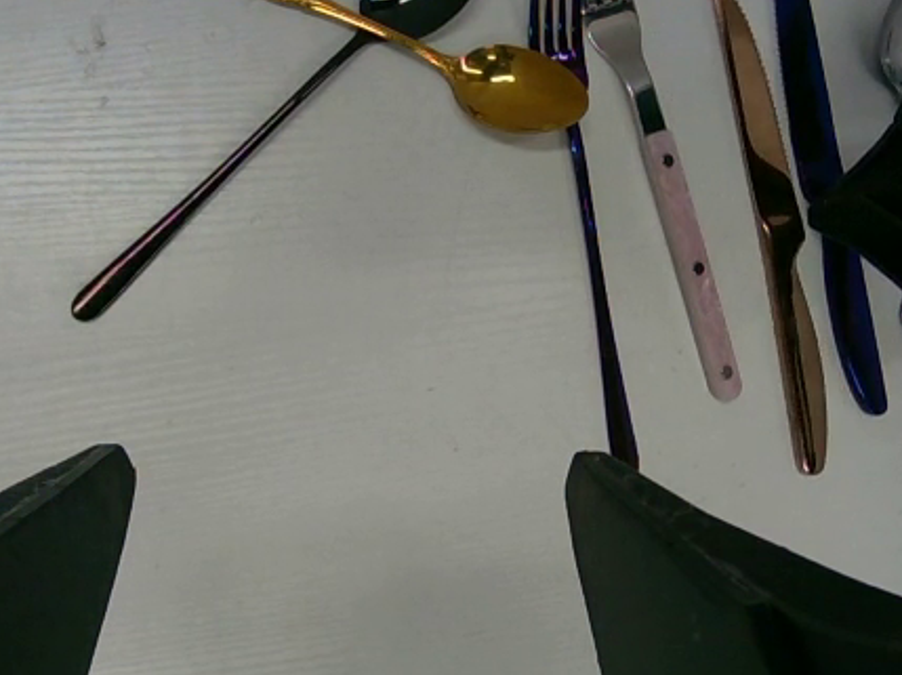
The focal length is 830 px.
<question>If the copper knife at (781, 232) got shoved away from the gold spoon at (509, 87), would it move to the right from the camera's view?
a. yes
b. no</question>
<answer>a</answer>
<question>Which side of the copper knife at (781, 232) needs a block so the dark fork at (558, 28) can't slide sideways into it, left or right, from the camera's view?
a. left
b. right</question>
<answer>a</answer>
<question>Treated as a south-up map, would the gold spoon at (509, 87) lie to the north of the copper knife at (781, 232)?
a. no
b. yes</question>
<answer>a</answer>
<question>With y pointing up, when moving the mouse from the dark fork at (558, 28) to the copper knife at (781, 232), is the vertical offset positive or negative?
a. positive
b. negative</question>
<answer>b</answer>
